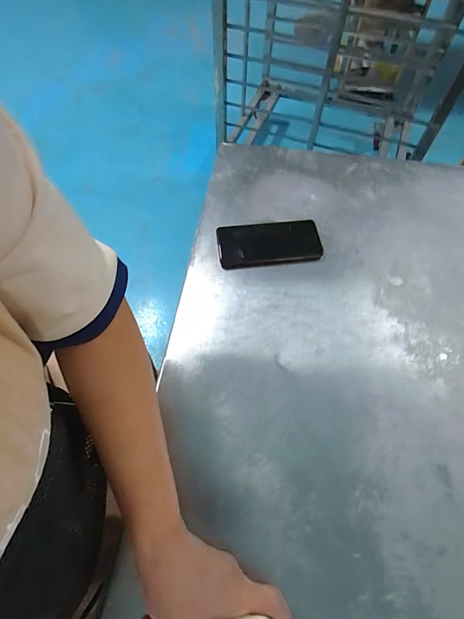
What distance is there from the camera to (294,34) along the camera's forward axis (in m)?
1.517

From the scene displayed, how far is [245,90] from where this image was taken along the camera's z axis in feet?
4.719

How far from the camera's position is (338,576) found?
315 millimetres

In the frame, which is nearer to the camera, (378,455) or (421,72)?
(378,455)

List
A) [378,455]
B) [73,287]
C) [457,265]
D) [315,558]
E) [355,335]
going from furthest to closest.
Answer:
1. [457,265]
2. [355,335]
3. [378,455]
4. [315,558]
5. [73,287]

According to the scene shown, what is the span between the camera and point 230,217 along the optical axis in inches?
21.42

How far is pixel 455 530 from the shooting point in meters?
0.337

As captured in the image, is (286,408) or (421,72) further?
(421,72)

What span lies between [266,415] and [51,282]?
27.8 centimetres

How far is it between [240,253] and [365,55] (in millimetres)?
1803

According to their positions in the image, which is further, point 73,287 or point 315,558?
point 315,558

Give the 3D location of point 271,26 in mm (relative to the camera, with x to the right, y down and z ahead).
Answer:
(181, -1283, 1480)

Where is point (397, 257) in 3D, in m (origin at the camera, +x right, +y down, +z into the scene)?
(0.253, -0.080, 0.500)

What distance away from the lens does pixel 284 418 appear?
0.390 meters

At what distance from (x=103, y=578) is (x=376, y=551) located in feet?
0.910

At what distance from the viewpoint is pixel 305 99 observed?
1730mm

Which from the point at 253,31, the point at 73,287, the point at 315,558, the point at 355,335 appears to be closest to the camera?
the point at 73,287

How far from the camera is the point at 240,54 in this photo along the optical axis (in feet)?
4.105

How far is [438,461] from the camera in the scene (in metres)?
0.369

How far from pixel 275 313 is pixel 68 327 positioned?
0.275 metres

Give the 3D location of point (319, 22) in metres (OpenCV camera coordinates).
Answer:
(0.389, -1.281, 1.454)

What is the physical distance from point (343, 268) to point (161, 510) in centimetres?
39.3

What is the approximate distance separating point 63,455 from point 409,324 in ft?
1.420
